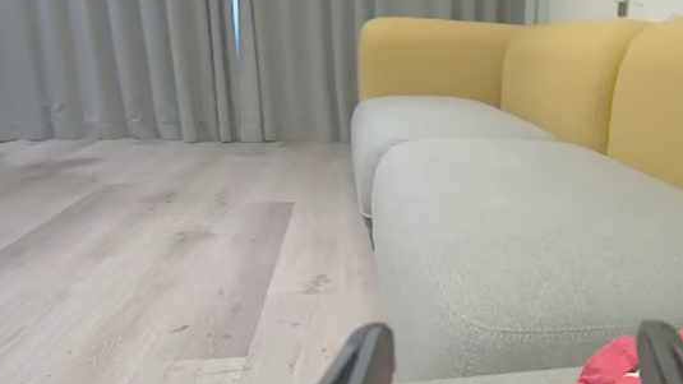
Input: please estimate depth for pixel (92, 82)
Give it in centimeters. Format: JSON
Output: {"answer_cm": 360.4}
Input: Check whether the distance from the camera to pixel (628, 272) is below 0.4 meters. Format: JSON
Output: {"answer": false}
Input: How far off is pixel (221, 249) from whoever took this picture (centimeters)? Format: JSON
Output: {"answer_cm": 185.9}
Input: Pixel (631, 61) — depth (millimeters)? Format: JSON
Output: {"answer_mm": 1484}
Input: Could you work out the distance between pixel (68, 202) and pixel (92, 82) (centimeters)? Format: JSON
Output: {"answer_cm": 137.9}
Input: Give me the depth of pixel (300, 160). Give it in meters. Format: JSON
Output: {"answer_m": 3.133}
